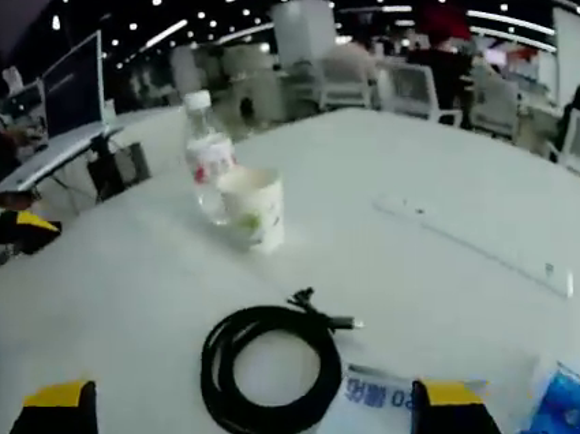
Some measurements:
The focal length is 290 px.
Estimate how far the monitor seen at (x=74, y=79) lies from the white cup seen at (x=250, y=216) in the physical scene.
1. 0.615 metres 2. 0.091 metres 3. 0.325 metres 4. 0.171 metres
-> 1
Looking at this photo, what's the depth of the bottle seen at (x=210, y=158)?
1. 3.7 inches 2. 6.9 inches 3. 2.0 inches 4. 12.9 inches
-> 4
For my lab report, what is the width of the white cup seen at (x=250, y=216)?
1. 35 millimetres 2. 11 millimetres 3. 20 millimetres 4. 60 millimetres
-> 4
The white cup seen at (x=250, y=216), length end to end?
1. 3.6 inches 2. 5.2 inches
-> 1
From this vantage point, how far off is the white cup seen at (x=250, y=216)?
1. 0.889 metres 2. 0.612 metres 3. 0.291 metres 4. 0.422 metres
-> 3
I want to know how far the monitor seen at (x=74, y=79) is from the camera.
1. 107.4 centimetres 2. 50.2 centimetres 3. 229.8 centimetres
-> 2
